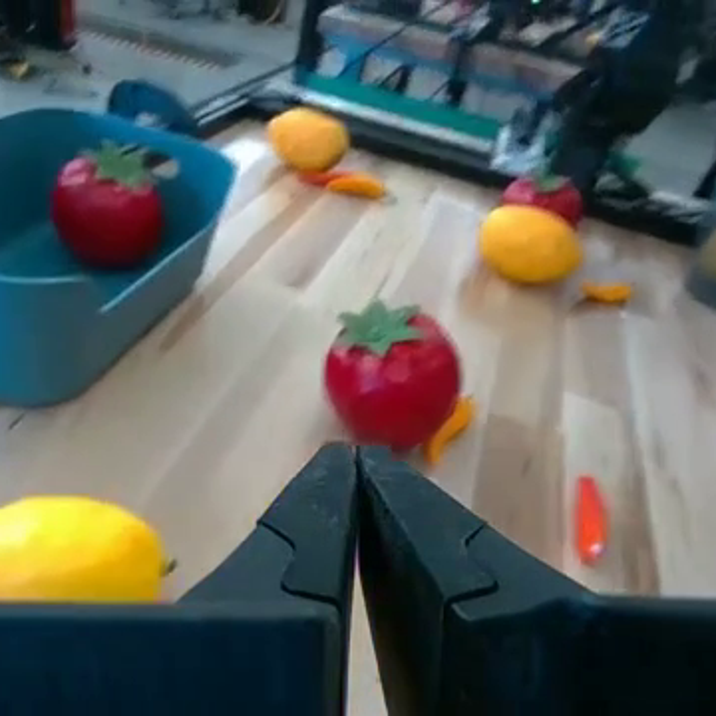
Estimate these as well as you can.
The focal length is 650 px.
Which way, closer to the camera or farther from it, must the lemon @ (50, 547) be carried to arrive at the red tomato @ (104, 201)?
Farther
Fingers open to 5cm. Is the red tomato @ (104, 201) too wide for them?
Yep
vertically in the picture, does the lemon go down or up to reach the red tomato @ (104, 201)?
Up
